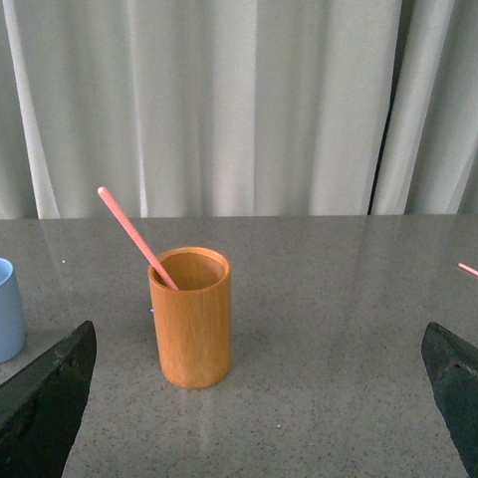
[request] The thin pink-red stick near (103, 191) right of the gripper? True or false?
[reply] false
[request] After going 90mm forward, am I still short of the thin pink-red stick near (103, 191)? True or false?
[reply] true
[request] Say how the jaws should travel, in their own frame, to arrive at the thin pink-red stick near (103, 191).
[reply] left: 101mm / down: 51mm / forward: 216mm
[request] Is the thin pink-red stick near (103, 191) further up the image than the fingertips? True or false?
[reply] true
